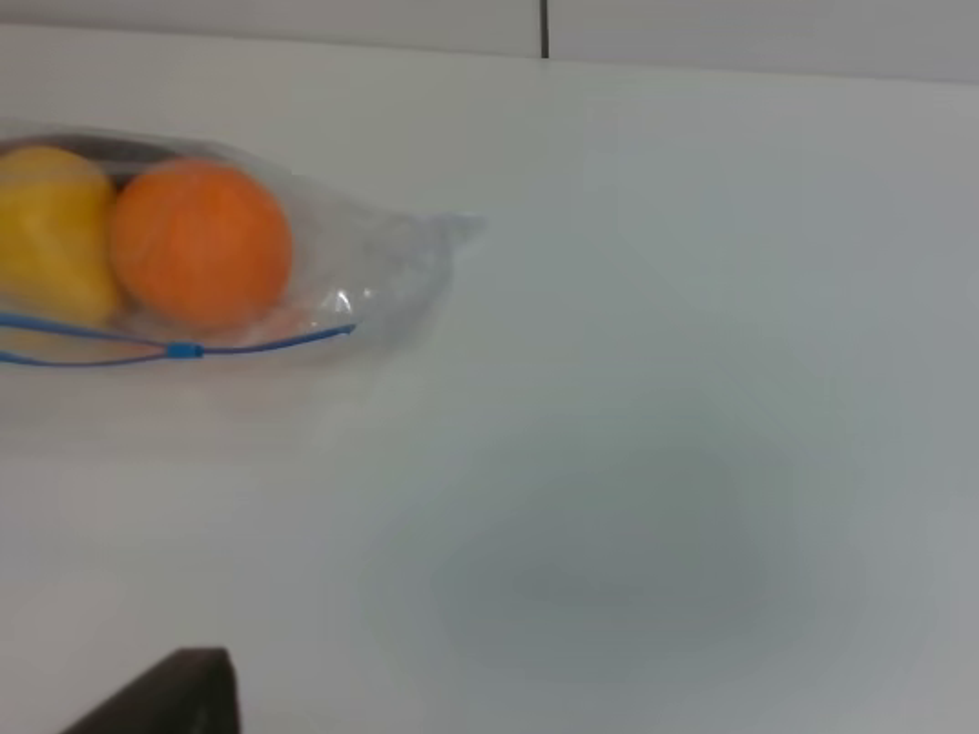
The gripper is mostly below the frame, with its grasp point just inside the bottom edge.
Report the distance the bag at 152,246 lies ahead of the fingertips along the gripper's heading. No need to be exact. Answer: 38 centimeters
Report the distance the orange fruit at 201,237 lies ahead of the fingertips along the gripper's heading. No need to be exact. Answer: 38 centimeters
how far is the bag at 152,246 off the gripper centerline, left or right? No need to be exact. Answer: 19 centimeters left
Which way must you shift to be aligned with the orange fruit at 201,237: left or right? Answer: left
